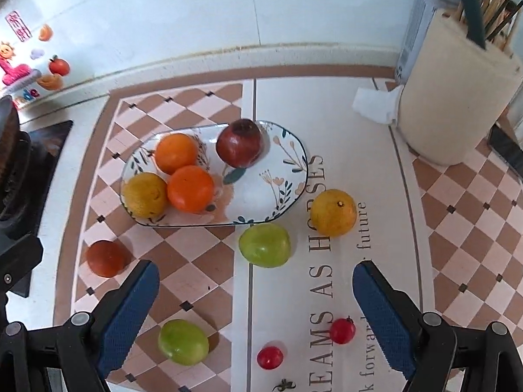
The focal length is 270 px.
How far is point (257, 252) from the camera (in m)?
0.293
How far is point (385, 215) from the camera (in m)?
0.336
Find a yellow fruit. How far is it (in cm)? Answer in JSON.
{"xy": [332, 211], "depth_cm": 29.3}
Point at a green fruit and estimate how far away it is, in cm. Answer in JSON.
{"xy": [265, 244], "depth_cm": 29.2}
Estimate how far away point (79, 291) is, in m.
0.336
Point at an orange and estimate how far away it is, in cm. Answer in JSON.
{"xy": [190, 186], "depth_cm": 32.7}
